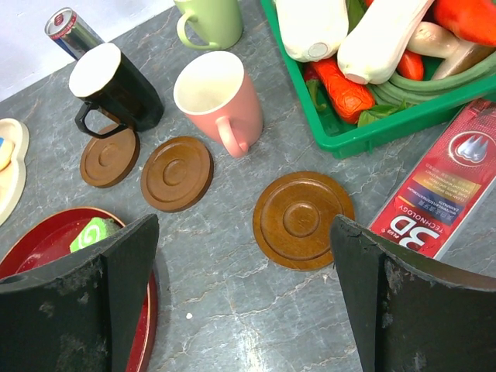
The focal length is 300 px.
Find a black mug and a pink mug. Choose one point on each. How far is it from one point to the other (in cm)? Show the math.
Black mug: pixel (111, 87), depth ≈ 37.6 cm
Pink mug: pixel (214, 89), depth ≈ 35.9 cm
Offset across the image ≈ 13.1 cm
Depth offset = 37.6 − 35.9 = 1.7 cm
Straight-line distance = √(offset across the image² + depth offset²) = √(13.1² + 1.7²) = 13.2 cm
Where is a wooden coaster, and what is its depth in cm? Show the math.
Pixel: (297, 209)
Opposite edges: (278, 263), (322, 175)
Apparent size = √((322 − 278)² + (263 − 175)²) = 98 px
Real size ≈ 10.7 cm
Distance = focal length × real size ÷ apparent size = 300 × 10.7 ÷ 98 = 32.8 cm
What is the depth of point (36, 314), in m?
0.063
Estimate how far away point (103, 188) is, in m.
0.465
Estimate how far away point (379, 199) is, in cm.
31.4
